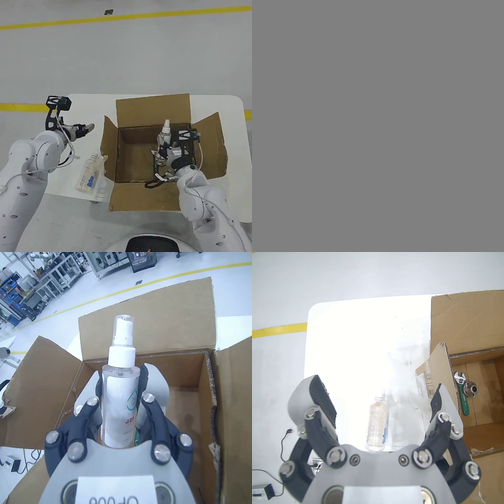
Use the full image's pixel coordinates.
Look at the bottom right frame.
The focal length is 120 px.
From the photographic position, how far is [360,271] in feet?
4.01

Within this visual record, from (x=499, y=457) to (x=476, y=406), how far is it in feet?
0.69

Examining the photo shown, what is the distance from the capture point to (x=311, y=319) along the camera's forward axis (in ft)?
1.61

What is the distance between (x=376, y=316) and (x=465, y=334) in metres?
0.34

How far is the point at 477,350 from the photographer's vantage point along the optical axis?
10.02 inches

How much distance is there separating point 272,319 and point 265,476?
1633mm

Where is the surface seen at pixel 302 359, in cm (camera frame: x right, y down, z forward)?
(-76.4, -18.3, 114.8)

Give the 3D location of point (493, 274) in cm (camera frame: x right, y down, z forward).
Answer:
(132.1, -118.2, 111.2)

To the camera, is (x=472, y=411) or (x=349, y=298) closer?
(x=472, y=411)

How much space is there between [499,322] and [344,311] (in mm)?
510

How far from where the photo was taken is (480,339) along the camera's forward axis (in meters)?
0.24

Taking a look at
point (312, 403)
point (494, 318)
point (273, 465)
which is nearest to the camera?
point (312, 403)

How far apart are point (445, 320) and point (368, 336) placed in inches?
11.71

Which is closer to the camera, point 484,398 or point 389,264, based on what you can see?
point 484,398

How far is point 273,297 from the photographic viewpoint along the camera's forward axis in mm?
1252

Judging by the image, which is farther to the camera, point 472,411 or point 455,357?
point 472,411

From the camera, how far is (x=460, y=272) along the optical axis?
1.15 m

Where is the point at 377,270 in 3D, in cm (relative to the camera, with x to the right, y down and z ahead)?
(-0.8, -117.1, 120.6)

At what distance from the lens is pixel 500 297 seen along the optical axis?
0.20 meters

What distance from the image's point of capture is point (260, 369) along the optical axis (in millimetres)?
1166

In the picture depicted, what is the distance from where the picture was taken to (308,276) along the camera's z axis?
4.168ft

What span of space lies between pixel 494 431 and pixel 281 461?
1.62 metres

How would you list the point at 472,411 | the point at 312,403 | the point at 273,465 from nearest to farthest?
1. the point at 312,403
2. the point at 472,411
3. the point at 273,465
